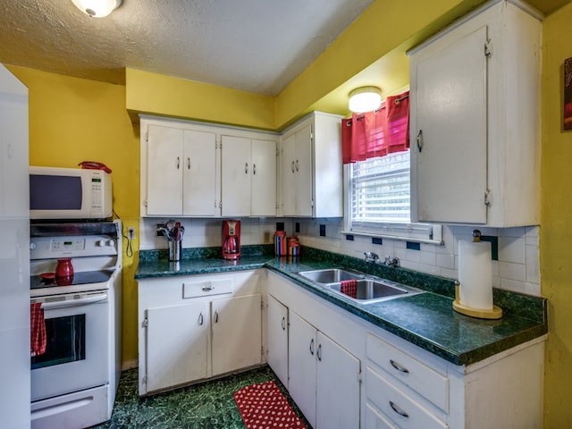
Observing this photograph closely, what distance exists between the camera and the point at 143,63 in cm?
204

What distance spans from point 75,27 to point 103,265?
1.60m

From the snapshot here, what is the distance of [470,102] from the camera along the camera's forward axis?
1.11m

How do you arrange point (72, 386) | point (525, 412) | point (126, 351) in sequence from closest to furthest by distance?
point (525, 412) → point (72, 386) → point (126, 351)

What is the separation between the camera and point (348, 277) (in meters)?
2.06

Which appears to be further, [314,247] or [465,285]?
[314,247]

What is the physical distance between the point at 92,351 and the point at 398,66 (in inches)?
97.3

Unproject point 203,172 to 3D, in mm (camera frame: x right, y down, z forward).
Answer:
(-724, -364, 2414)

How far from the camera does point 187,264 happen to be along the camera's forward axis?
227cm

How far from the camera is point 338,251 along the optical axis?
2316 millimetres

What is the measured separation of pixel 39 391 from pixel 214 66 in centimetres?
237

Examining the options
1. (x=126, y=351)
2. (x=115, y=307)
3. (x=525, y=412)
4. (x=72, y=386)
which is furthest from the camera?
(x=126, y=351)

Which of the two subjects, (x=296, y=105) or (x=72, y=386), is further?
(x=296, y=105)

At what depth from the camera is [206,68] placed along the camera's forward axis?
6.93ft

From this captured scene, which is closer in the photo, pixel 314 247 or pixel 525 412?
pixel 525 412

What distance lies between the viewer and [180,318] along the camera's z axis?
206cm

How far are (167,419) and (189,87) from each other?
2.44 metres

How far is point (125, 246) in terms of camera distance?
235cm

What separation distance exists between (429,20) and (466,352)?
1.30m

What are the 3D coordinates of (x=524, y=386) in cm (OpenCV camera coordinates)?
(90, 65, 104)

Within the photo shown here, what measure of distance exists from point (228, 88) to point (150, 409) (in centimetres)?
254

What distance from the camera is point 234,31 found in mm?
1688

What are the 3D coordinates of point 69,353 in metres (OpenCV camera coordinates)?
(-1.31, 0.84, 1.67)
